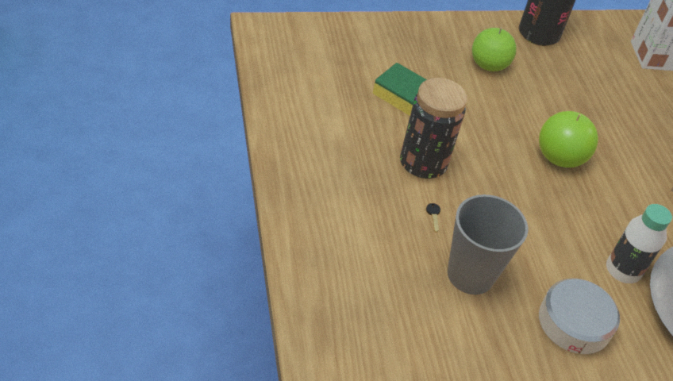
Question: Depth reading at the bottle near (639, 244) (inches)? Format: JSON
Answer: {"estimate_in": 37.7}

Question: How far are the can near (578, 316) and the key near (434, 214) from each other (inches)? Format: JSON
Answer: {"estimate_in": 8.6}

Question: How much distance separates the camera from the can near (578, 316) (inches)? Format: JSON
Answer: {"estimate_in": 36.3}

